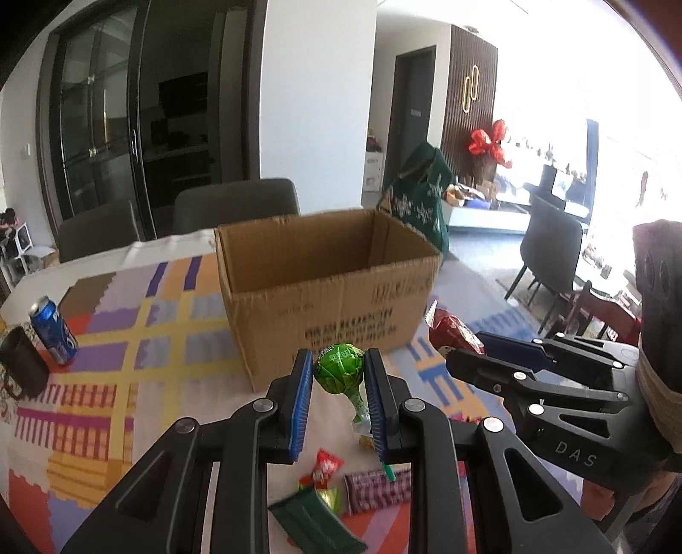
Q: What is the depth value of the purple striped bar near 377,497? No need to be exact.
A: Roughly 19cm
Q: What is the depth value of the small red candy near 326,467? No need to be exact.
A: Roughly 21cm
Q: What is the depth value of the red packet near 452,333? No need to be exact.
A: Roughly 14cm
